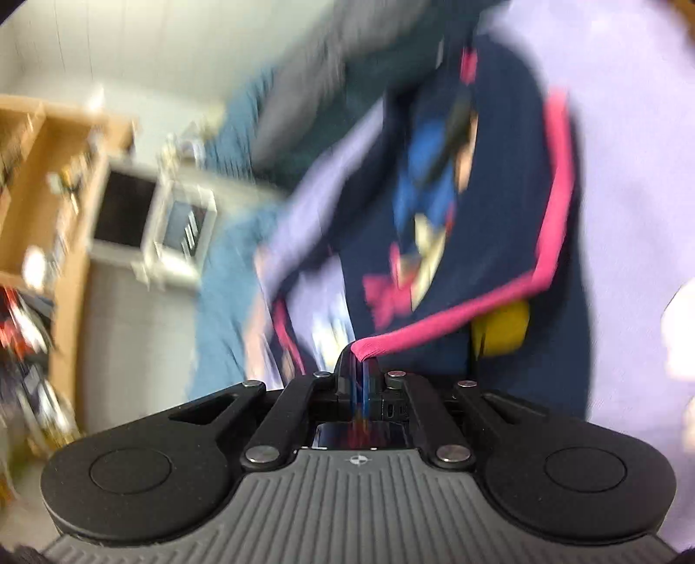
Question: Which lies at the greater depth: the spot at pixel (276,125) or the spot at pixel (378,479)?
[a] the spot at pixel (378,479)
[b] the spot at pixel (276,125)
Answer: b

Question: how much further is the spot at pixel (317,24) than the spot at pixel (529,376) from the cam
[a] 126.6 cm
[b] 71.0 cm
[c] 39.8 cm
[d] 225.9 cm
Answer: b

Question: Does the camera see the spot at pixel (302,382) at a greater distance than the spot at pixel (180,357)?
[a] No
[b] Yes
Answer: a

